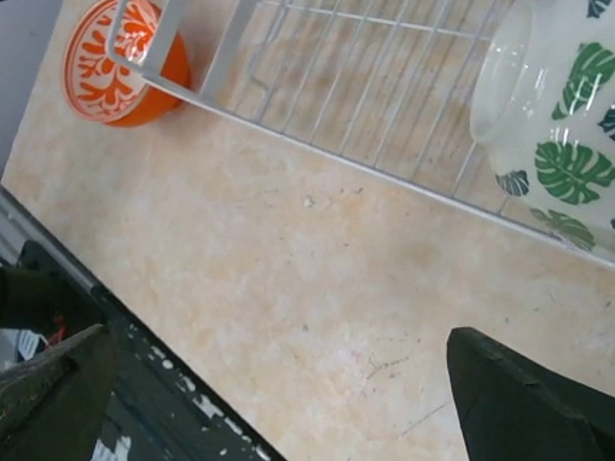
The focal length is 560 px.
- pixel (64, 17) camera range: 27.8 in
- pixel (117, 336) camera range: 20.4 in
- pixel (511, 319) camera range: 12.0 in
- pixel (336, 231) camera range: 15.2 in
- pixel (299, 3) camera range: 17.7 in
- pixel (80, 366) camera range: 4.7 in
